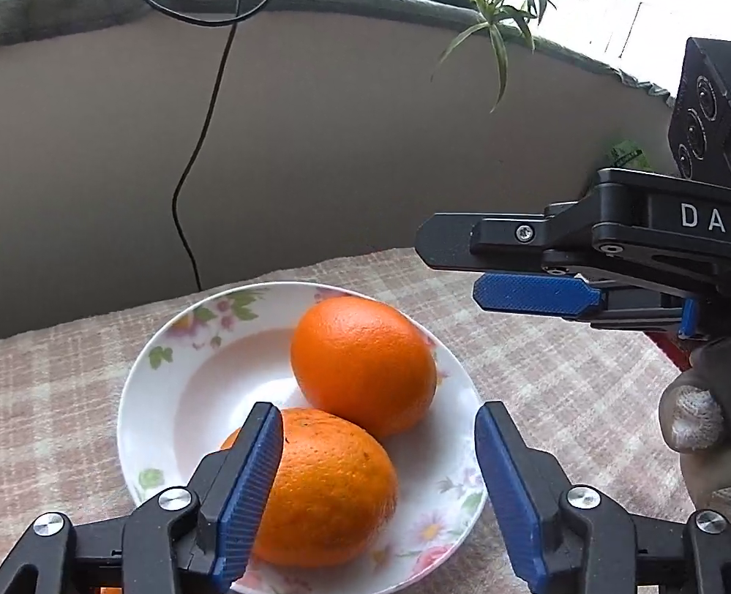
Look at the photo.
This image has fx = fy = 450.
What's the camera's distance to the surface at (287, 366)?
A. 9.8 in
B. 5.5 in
A

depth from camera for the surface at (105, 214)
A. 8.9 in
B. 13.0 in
B

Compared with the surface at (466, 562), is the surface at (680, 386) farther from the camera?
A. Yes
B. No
B

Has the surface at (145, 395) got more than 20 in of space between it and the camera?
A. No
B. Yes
A

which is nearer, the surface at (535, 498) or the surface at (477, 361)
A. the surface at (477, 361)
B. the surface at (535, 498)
B

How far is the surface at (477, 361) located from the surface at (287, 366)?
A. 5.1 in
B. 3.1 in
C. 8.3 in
A

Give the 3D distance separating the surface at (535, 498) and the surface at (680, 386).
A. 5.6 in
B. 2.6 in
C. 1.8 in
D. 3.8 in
D

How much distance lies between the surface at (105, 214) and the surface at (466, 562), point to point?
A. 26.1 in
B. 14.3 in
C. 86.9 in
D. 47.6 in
B

